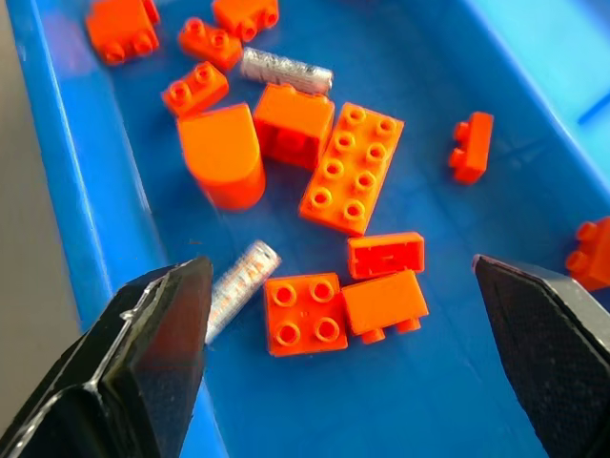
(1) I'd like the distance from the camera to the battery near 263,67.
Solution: 186 mm
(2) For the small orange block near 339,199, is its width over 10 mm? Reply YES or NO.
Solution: YES
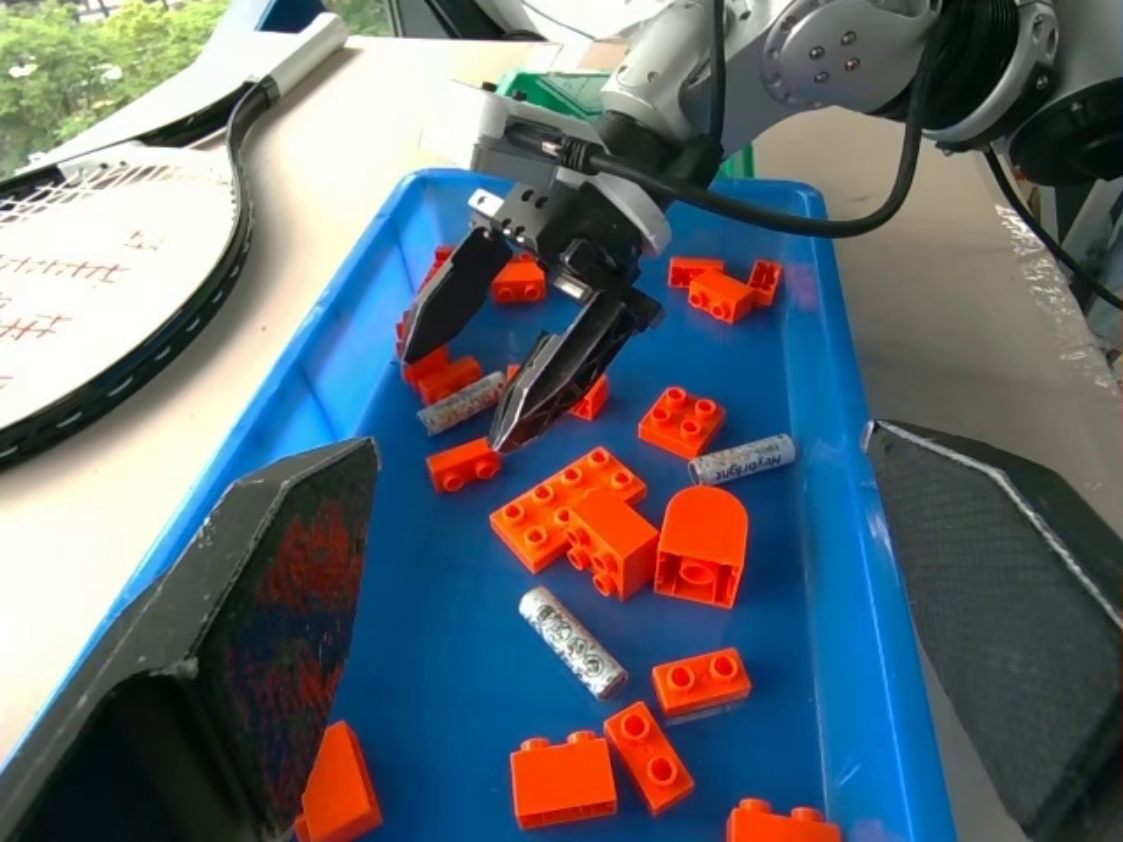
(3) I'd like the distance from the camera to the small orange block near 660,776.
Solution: 207 mm
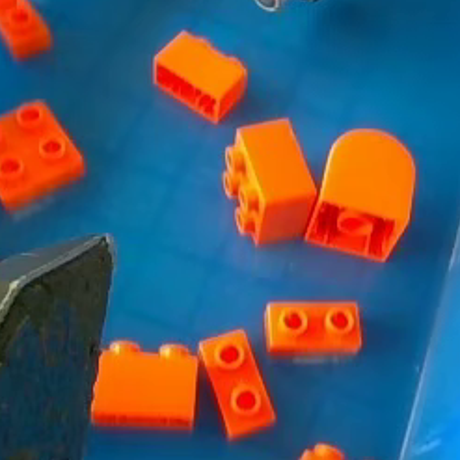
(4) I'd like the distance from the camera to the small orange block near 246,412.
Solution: 210 mm
